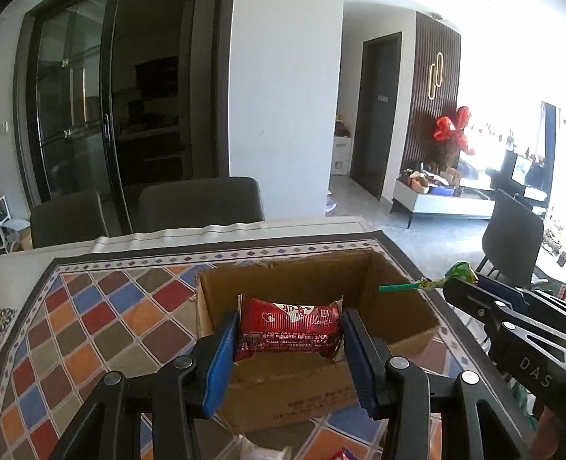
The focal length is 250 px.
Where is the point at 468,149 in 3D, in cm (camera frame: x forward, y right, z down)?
(194.5, 187.1, -87.3)

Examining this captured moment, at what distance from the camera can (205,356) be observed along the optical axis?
0.075 meters

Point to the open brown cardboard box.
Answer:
[411,333]

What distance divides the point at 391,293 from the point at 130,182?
3.488 m

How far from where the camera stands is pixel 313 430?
0.759 ft

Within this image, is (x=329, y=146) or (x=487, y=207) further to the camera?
(x=487, y=207)

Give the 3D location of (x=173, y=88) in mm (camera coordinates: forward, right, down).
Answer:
(2713, -1449, -1911)

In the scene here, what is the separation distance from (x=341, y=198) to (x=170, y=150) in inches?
87.19

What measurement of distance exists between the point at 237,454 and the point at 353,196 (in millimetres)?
2960

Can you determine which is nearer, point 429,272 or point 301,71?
point 301,71

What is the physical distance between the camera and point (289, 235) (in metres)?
0.638

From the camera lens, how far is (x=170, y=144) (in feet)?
9.282

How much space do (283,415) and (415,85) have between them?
8.818 feet

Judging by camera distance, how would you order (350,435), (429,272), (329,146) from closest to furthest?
(350,435) < (329,146) < (429,272)

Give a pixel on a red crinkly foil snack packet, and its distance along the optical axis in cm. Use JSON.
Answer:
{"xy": [289, 329], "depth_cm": 10.2}

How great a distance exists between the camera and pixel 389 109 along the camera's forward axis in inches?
102.58

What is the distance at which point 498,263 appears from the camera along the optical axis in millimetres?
1012

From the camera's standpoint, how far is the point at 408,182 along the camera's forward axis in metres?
2.181

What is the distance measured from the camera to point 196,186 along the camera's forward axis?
0.674 m
